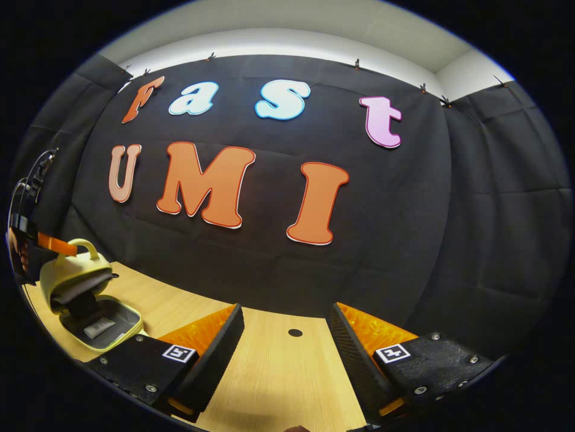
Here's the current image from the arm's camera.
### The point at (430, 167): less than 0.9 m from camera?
yes

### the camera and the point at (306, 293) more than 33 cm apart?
yes

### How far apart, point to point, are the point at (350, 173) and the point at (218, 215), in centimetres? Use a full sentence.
Taking depth into account, the point at (350, 173) and the point at (218, 215) are 47.0 cm apart.

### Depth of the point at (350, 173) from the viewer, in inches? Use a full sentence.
The camera sees the point at (350, 173) at a depth of 23.8 in.

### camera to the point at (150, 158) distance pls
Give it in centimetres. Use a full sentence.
Looking through the camera, the point at (150, 158) is about 61.8 cm away.

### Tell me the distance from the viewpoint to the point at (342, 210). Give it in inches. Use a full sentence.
The distance from the camera to the point at (342, 210) is 24.3 in.

